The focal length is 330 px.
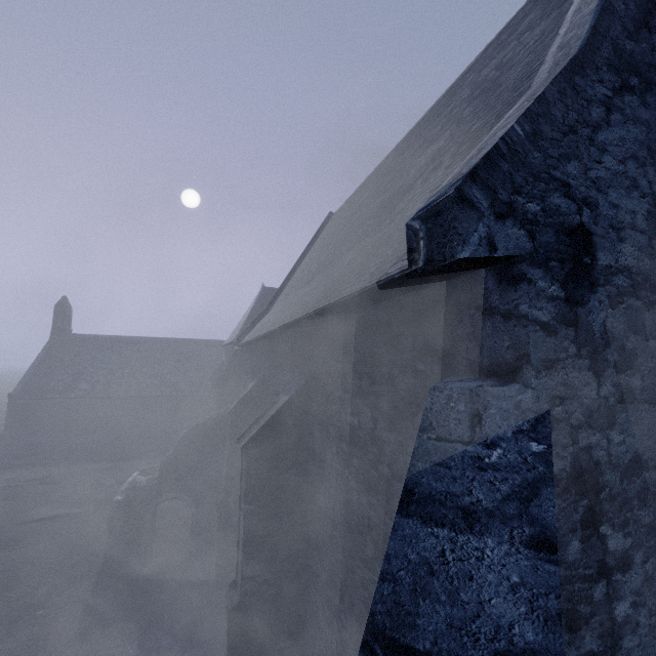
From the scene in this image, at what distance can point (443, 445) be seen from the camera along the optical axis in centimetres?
188

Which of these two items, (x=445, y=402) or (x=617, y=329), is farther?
(x=617, y=329)

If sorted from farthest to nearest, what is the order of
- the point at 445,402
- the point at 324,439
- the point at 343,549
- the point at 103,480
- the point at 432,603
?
the point at 103,480 > the point at 324,439 > the point at 343,549 > the point at 445,402 > the point at 432,603

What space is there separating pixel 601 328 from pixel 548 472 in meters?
1.33

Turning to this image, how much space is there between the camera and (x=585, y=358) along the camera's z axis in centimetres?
221

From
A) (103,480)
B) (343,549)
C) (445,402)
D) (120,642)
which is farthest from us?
(103,480)

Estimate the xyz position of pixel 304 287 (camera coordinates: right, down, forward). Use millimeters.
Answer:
(-632, -1109, 8984)

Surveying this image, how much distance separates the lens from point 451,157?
4.53 metres

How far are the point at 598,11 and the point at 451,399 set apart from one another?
348cm

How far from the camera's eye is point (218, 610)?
8250 mm

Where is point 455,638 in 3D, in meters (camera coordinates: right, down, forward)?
(0.48, 1.17, 1.24)

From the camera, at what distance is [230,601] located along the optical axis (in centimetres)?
536

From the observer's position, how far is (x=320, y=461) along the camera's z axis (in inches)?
207

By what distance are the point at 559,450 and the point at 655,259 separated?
1.90 m

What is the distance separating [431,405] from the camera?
213cm

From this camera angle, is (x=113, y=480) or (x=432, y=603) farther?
(x=113, y=480)

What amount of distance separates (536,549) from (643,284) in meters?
2.36

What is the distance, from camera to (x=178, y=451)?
12055 millimetres

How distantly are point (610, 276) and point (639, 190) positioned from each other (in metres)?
0.91

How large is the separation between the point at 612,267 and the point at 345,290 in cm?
222

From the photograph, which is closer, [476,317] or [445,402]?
[445,402]

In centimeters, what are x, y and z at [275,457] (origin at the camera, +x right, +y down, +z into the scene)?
(-90, 222, 562)

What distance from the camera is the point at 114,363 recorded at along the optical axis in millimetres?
34375
